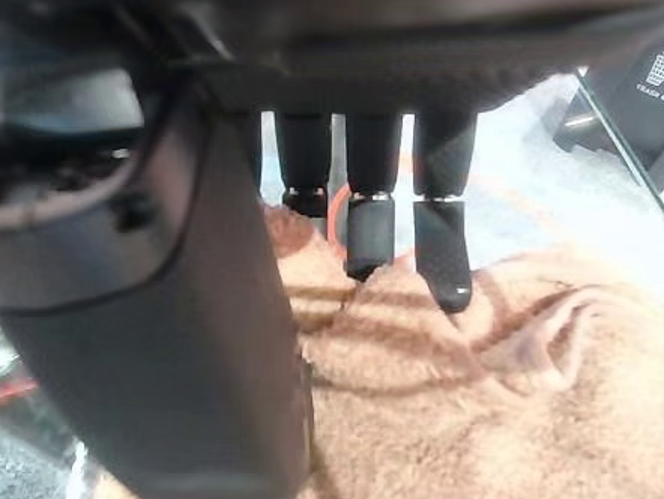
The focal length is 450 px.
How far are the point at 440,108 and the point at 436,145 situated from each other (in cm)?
4.2

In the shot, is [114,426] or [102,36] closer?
[102,36]

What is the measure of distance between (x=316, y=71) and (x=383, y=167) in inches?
3.16

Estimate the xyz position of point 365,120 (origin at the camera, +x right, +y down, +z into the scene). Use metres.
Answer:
(0.010, -0.036, 0.126)

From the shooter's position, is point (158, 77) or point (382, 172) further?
point (382, 172)

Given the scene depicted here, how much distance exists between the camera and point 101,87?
51 mm

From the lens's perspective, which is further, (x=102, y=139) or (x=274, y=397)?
(x=274, y=397)

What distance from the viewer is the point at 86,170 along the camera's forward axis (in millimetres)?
52

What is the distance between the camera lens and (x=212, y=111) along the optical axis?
59 mm

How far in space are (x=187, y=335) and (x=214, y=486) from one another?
4.0 centimetres

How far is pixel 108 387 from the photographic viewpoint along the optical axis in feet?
0.208

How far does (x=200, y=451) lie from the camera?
8.0cm

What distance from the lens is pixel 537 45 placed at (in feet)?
0.167

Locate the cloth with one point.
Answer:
(577,420)

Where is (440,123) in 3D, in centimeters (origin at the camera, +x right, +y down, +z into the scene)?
(2.9, -3.4, 11.9)

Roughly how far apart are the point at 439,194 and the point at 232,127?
0.257ft

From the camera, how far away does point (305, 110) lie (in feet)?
0.245

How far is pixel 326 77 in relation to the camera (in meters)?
0.059
